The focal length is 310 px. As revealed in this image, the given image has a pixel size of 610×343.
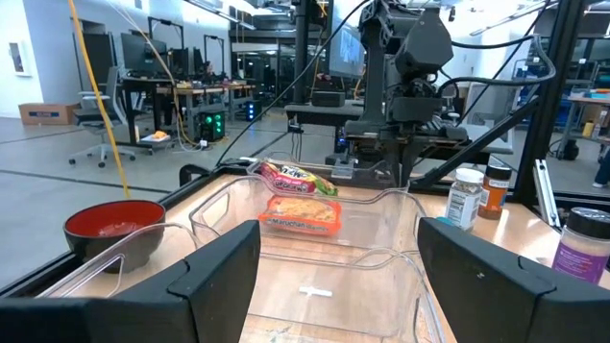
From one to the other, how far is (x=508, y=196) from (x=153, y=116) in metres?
4.89

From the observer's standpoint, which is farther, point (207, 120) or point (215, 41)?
point (215, 41)

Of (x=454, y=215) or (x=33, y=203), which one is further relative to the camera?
(x=33, y=203)

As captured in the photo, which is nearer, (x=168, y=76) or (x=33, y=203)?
(x=33, y=203)

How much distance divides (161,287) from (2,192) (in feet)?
12.58

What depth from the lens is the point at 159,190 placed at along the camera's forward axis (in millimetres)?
3015

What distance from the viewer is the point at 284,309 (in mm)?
350

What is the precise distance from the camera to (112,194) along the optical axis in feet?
9.35

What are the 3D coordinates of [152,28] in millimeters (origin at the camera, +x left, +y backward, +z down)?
(2439, -4964, -2286)

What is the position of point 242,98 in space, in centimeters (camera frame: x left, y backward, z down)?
(111.7, -558.6, -130.6)

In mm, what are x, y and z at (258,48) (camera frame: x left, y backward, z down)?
(791, -5343, -2108)

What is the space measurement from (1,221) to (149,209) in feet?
9.04

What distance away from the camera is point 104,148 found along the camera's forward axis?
3.99m

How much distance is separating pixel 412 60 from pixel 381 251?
0.28 meters

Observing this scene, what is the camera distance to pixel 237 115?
576.8cm

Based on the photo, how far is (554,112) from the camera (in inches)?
25.25

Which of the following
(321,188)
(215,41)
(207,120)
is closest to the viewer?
(321,188)

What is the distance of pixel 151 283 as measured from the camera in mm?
63

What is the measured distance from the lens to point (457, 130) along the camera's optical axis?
0.46 meters

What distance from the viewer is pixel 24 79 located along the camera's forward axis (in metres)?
5.26

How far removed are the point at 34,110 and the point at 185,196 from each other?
653.3 cm

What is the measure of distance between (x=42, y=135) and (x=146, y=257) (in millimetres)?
6021

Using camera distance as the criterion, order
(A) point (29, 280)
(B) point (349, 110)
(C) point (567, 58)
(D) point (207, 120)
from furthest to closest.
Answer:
(D) point (207, 120)
(B) point (349, 110)
(C) point (567, 58)
(A) point (29, 280)
